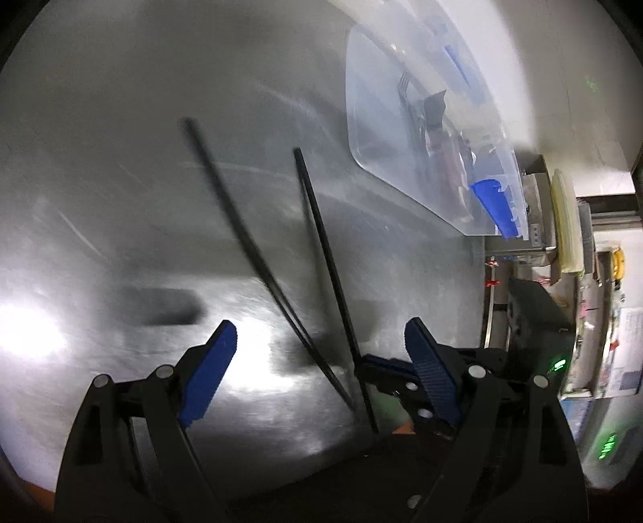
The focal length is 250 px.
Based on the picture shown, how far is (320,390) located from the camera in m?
0.192

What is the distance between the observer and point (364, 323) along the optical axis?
231 millimetres

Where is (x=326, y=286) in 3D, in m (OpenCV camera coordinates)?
(0.005, 0.017, 0.200)

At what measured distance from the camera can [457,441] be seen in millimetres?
44

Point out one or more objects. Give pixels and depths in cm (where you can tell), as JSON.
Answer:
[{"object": "clear plastic bin", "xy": [386, 121]}, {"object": "fork", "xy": [403, 85]}, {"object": "scratched steel desk", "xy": [121, 169], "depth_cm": 9.8}]

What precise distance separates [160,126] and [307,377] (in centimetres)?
20.7

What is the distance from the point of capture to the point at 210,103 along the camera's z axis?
5.17 inches

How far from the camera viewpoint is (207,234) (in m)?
0.136

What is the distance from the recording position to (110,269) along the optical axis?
97mm

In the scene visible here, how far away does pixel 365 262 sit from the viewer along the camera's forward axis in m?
0.234

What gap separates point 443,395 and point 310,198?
161 millimetres

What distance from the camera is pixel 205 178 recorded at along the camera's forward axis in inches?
5.26

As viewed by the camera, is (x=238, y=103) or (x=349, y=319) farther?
(x=349, y=319)

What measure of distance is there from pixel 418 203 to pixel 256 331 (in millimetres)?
275

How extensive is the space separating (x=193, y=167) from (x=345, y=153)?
0.145 metres

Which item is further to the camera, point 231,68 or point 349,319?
point 349,319

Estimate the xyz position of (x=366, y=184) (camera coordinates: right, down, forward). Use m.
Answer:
(0.047, -0.081, 0.240)

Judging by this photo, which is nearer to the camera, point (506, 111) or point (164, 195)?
point (164, 195)
